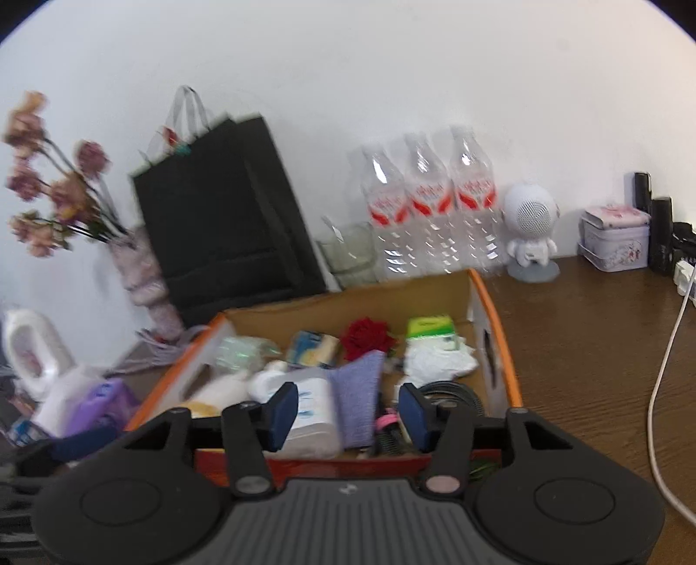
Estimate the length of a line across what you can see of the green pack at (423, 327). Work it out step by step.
True size: about 5.0 cm
Edge pixels: (407, 329), (453, 324)
Size in pixels = sqrt((453 - 407)^2 + (329 - 324)^2) = 46 px
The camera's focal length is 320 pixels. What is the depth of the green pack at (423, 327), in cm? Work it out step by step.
Distance from the camera = focal length * true size / size in pixels = 320 * 5.0 / 46 = 34.8 cm
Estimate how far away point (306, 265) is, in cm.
50.3
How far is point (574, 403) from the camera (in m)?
0.22
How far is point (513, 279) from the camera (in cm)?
42.8
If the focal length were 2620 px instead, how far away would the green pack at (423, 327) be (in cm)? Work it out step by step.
Distance from the camera = focal length * true size / size in pixels = 2620 * 5.0 / 46 = 284.8 cm
